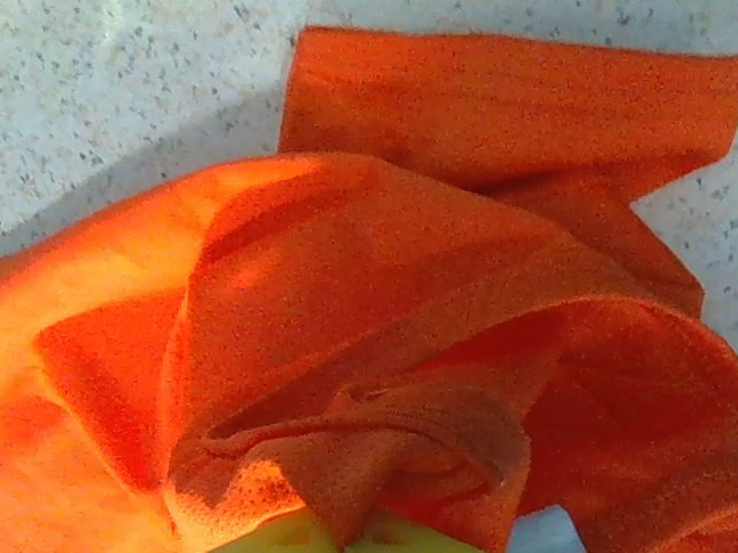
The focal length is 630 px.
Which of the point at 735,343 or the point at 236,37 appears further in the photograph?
the point at 236,37

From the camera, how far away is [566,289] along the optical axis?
168 mm

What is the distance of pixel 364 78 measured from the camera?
0.738ft

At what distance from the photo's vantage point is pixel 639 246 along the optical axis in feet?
0.67

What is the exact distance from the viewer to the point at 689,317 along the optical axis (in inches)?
7.20

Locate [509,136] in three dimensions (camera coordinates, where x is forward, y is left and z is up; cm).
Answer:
(21.1, -4.6, 4.6)

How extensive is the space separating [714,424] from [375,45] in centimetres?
16.5

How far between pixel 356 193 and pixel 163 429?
113 mm

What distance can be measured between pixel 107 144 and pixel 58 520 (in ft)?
0.52

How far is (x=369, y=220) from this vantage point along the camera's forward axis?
0.20 meters

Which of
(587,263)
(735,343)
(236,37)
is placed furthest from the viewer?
(236,37)

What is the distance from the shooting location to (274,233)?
0.21 metres

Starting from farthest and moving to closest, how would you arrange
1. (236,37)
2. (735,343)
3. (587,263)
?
(236,37) → (735,343) → (587,263)

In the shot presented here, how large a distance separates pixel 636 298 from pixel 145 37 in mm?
207

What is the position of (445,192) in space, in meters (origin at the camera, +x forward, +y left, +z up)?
(0.197, -0.023, 0.026)

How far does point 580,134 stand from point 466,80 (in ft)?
0.14

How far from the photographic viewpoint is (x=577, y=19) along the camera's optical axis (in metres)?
0.22

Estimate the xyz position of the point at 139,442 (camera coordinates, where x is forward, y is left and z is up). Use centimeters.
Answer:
(23.7, 9.0, -6.5)

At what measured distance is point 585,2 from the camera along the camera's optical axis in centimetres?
21.8

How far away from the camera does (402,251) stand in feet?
0.64

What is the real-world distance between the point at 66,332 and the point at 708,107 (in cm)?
24.2

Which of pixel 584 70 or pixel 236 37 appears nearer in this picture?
pixel 584 70

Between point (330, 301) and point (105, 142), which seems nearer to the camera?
point (330, 301)
